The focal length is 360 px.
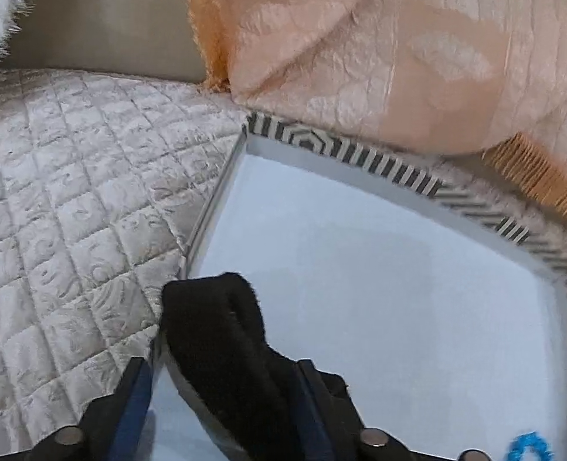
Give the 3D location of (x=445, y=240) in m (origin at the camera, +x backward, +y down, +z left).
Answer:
(-0.267, 0.004, -0.129)

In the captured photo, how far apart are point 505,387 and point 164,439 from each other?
0.750 ft

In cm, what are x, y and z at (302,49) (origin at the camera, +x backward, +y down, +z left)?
(-27.4, -15.0, -2.1)

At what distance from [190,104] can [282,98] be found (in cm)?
8.0

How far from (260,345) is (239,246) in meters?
0.10

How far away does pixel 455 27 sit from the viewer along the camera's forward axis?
0.24m

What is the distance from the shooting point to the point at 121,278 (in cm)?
18.8

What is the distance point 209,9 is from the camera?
9.42 inches

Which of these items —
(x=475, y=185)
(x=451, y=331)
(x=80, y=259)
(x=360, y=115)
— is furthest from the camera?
(x=475, y=185)

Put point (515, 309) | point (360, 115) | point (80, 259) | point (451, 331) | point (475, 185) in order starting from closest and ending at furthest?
1. point (80, 259)
2. point (451, 331)
3. point (515, 309)
4. point (360, 115)
5. point (475, 185)

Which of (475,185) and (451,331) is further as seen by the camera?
(475,185)

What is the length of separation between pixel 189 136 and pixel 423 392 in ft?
0.80

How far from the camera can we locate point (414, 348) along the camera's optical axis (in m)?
0.21

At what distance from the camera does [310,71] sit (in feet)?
0.98

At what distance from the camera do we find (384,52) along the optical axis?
0.911ft

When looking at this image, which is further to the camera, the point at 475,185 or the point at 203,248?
the point at 475,185

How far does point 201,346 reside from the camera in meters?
0.12

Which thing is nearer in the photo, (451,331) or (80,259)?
(80,259)

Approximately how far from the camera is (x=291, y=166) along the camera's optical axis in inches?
10.48

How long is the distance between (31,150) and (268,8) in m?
0.22

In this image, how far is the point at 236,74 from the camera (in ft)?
1.00

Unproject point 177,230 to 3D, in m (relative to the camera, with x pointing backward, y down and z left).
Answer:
(-0.215, -0.001, 0.064)

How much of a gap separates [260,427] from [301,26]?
0.910 ft
